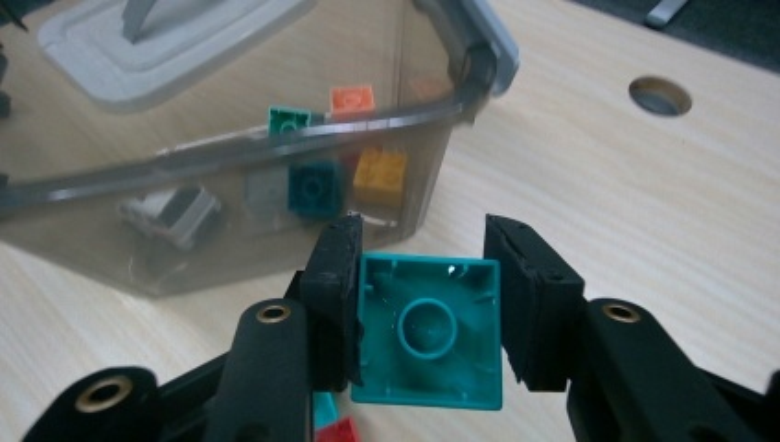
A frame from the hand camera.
Q: Of the orange block at x=379, y=174 and the teal block at x=429, y=306, which is a longer way from the camera?
A: orange block
Q: Determine whether the teal block at x=429, y=306 is wider than 40 millimetres. Return a boolean.
A: False
